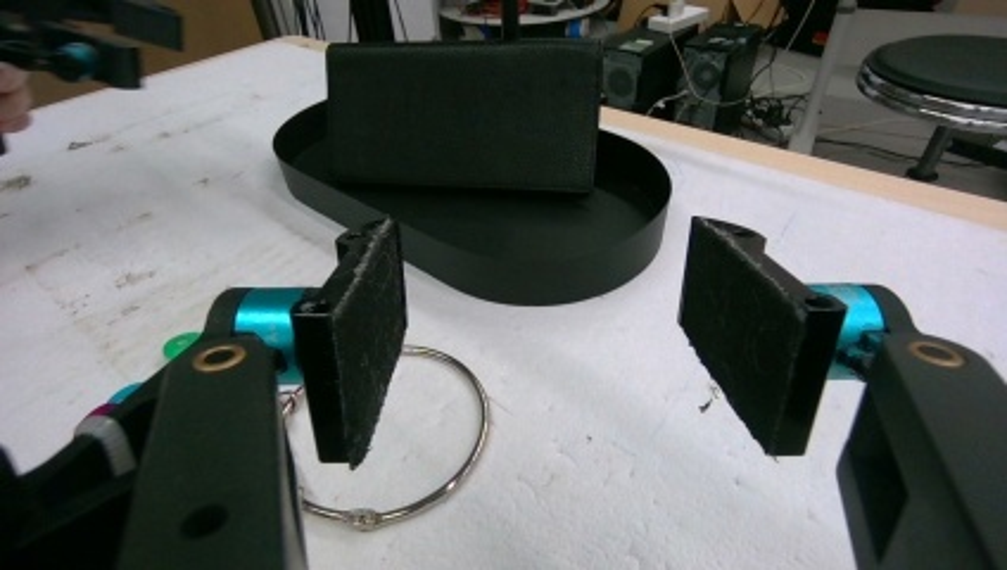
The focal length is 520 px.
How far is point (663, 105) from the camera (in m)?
1.58
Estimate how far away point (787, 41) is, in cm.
238.4
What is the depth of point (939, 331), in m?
0.24
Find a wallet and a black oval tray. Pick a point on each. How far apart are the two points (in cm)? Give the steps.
Wallet: pixel (466, 115), depth ≈ 33.4 cm
Black oval tray: pixel (542, 243), depth ≈ 30.5 cm
Gap in the image plane ≈ 9.8 cm
Depth gap = 33.4 - 30.5 = 2.9 cm
Total distance = sqrt(gap in the image plane^2 + depth gap^2) = sqrt(9.8^2 + 2.9^2) = 10.2 cm
